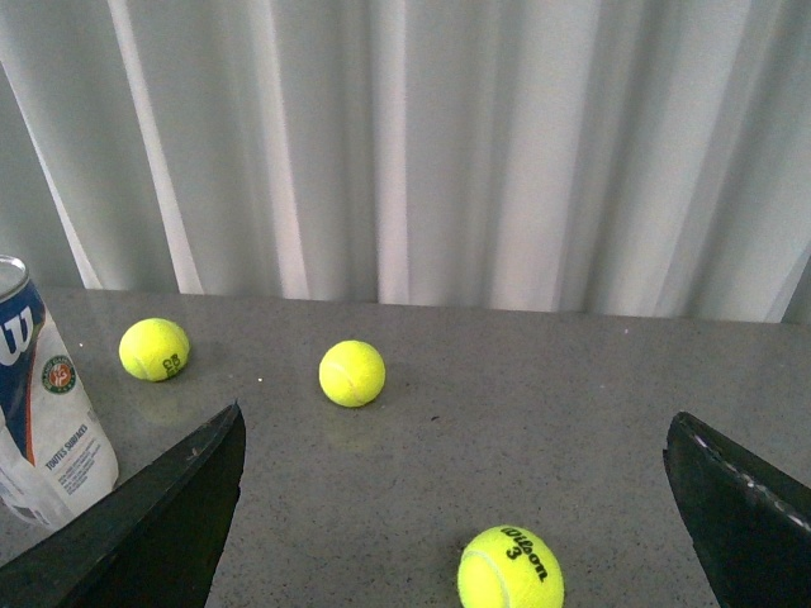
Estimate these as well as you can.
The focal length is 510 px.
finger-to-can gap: 0.380 metres.
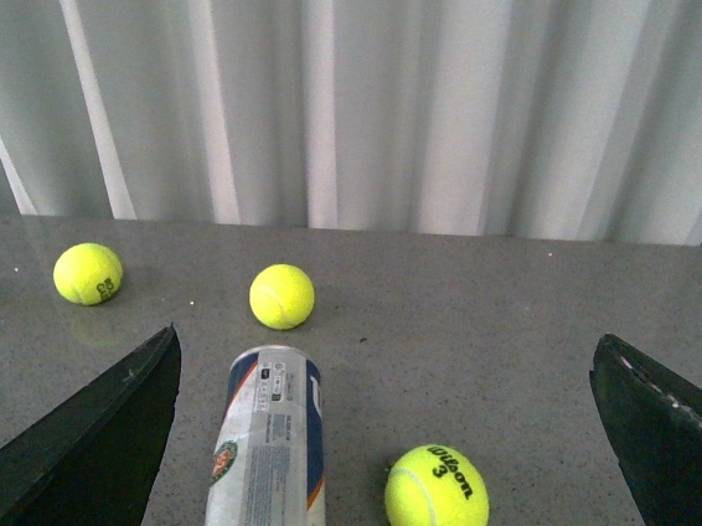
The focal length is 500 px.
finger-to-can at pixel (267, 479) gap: 0.247 metres.
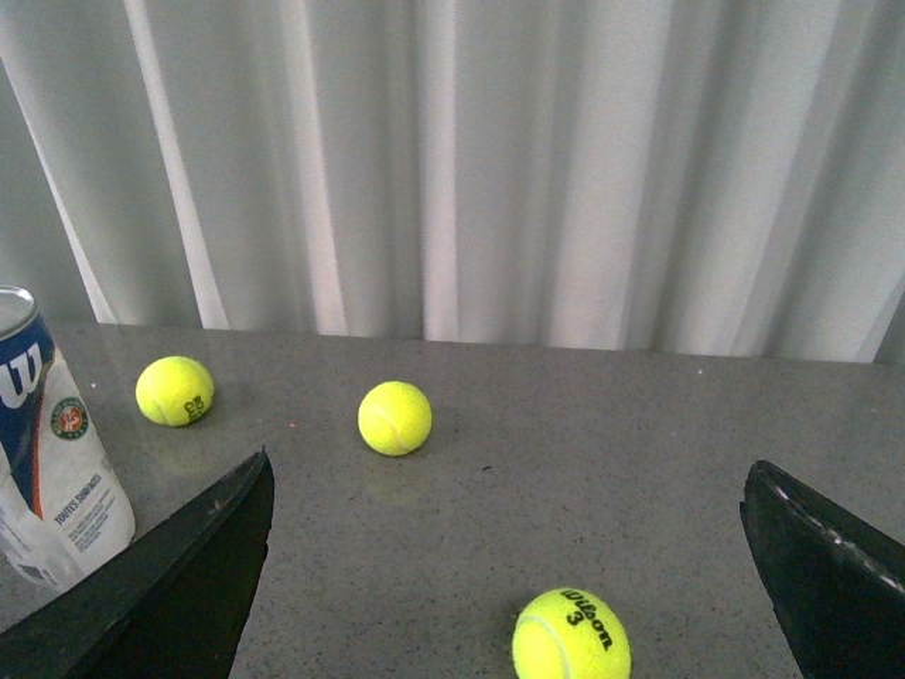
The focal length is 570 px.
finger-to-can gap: 0.379 metres.
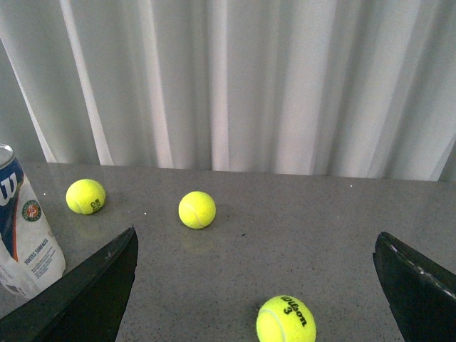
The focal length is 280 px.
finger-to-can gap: 0.382 metres.
